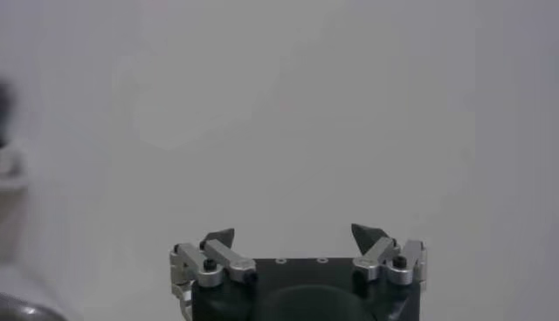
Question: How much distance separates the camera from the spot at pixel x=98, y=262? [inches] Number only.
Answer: 25.8

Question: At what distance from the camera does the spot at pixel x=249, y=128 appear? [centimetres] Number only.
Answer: 56.1

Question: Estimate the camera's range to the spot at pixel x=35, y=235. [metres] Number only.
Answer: 0.754

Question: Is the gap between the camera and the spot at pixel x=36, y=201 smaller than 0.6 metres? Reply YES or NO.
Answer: NO

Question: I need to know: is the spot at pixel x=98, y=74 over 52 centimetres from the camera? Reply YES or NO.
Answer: YES

